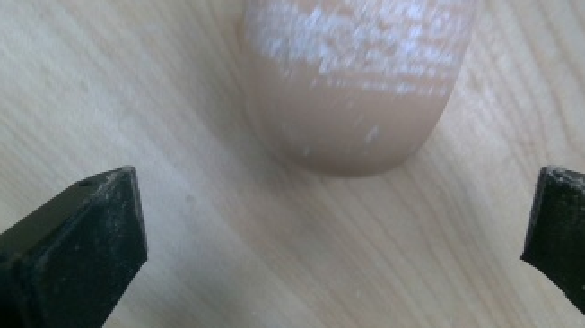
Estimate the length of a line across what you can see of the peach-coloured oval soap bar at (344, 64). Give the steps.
Physical size ≈ 5.4 cm
Edge pixels: (244, 64), (460, 64)
Size in the image = 460 − 244 = 216 px
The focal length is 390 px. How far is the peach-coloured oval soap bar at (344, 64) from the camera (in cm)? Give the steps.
Distance = focal length × physical size / size in the image = 390 × 5.4 / 216 = 9.8 cm
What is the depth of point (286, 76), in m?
0.095
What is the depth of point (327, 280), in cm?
14.5
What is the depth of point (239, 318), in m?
0.150
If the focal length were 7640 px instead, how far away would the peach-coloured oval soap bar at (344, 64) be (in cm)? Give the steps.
Distance = focal length × physical size / size in the image = 7640 × 5.4 / 216 = 191.0 cm
